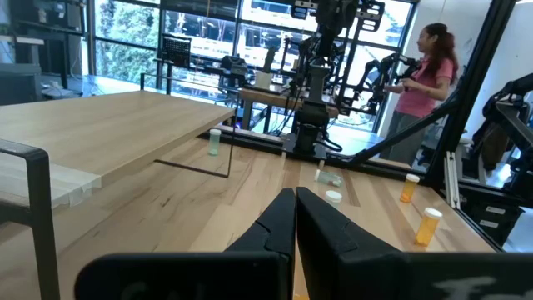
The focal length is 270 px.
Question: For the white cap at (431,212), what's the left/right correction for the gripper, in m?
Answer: 0.257 meters right

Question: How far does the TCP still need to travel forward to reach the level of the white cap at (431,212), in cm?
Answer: 28.6 centimeters

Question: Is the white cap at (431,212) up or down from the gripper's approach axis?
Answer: down

